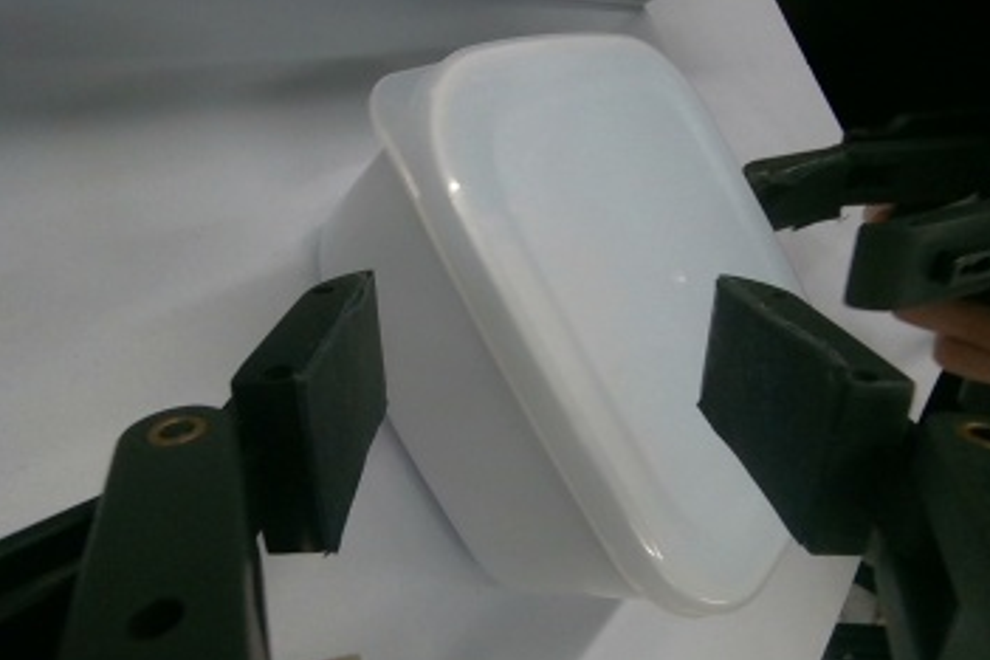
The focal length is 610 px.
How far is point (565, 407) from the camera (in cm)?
10.7
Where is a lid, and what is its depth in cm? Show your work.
Pixel: (585, 201)
Endpoints: (499, 43), (774, 562)
Size in pixels = √((774 - 499)² + (562 - 43)²) = 587 px
Real size ≈ 12.4 cm
Distance = focal length × real size / size in pixels = 610 × 12.4 / 587 = 12.9 cm
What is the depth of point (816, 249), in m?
0.376
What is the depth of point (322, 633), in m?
0.129
